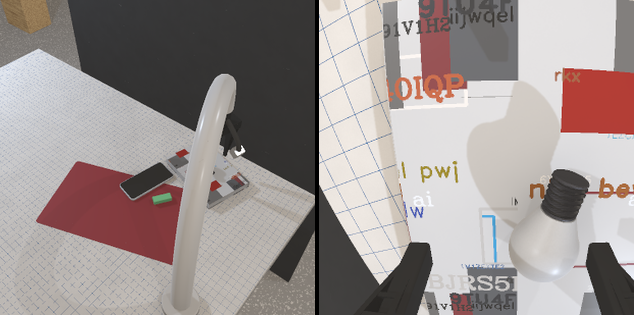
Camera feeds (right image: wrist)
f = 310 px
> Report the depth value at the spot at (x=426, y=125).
0.139 m from the camera.
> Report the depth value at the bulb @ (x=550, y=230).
0.121 m from the camera.
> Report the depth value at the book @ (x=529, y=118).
0.132 m from the camera.
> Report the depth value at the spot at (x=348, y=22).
0.146 m from the camera.
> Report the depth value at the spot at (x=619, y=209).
0.143 m from the camera.
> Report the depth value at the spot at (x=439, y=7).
0.120 m from the camera.
